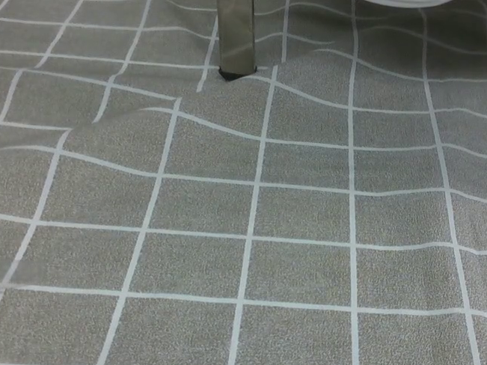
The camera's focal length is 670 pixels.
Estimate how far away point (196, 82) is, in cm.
39.6
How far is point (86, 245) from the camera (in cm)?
29.6
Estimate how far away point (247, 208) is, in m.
0.32
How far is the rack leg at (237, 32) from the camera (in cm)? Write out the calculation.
Physical size ≈ 2.1 cm
Edge pixels: (218, 33), (254, 32)
Apparent size = √((254 - 218)² + (33 - 32)²) = 36 px
Depth = focal length · physical size / apparent size = 670 · 2.1 / 36 = 39.1 cm
